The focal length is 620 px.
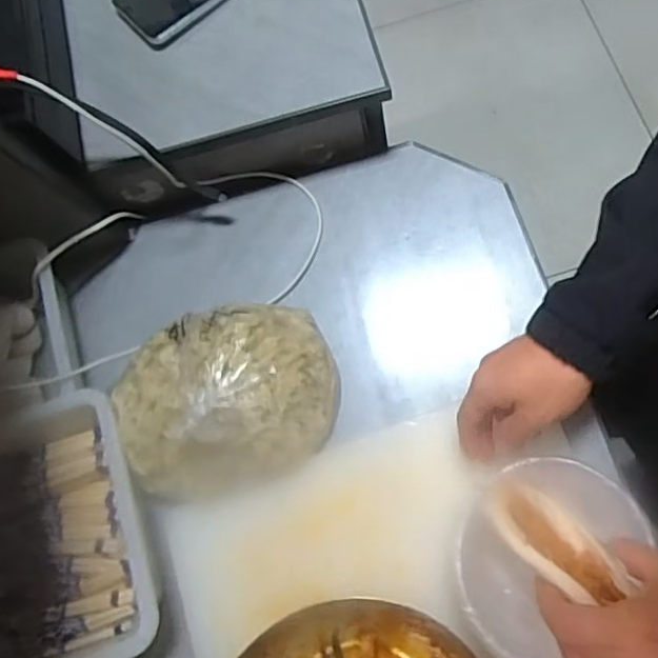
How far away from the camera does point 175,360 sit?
0.535 m

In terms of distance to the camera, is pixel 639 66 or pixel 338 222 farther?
pixel 639 66

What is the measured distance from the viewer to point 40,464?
0.576m

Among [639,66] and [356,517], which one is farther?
[639,66]

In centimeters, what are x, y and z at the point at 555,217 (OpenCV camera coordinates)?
(58.5, -28.7, 151.8)

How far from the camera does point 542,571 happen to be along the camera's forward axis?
400 mm

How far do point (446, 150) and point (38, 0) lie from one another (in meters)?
1.096

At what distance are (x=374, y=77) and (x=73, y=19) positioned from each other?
302 mm

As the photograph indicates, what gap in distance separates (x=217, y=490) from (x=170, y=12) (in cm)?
43.9

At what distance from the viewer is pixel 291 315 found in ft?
1.915

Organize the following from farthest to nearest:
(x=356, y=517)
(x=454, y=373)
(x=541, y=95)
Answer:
(x=541, y=95), (x=454, y=373), (x=356, y=517)

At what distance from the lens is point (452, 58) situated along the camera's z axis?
4.883 feet

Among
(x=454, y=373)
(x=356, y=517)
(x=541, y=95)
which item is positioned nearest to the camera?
(x=356, y=517)

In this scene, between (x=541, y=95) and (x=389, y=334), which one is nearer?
(x=389, y=334)

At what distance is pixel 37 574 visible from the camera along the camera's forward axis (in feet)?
1.857

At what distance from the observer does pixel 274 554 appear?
552mm

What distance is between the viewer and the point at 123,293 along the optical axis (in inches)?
25.40

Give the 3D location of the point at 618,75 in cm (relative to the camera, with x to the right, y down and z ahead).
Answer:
(74.3, -65.1, 146.1)

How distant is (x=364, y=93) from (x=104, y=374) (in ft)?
1.129

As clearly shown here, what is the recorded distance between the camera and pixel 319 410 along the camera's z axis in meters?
0.558

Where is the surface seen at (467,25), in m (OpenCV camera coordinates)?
(0.359, -0.785, 1.503)

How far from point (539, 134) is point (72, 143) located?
49.41 inches

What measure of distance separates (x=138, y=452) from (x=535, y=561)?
319 mm
